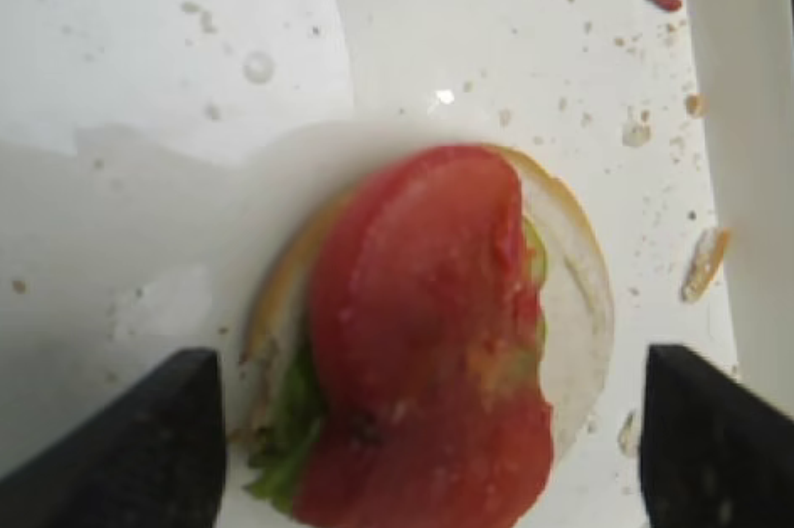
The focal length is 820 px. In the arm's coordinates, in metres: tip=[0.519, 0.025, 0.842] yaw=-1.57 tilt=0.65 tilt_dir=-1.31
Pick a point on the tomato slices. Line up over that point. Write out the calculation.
Tomato slices: at (428, 357)
Going straight down, the gripper lands at: (350, 356)
Gap right in the image ≈ 0.016 m
Gap up in the image ≈ -0.004 m
Image right, in the arm's axes = (cos(yaw), sin(yaw)) = (cos(-1.57), sin(-1.57)) = (0.001, -1.000)
Image up, in the arm's axes = (-sin(yaw), cos(yaw)) = (1.000, 0.001)
Move = gap right * image right + gap up * image up = 0.016 * (0.001, -1.000) + (-0.004) * (1.000, 0.001) = (-0.004, -0.016) m
Goal = tip + move = (0.519, 0.025) + (-0.004, -0.016) = (0.515, 0.009) m
Distance to move = sqrt((-0.004)^2 + (-0.016)^2) = 0.016 m
Lined up already (within 0.02 m)? 0.016 < 0.02, so yes
